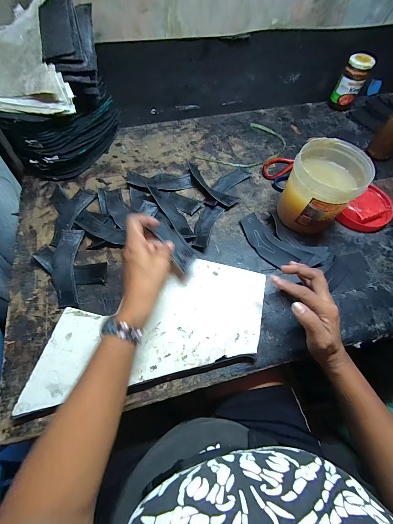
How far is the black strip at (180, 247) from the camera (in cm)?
36.5
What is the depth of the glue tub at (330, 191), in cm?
43.7
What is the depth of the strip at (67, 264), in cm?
40.7
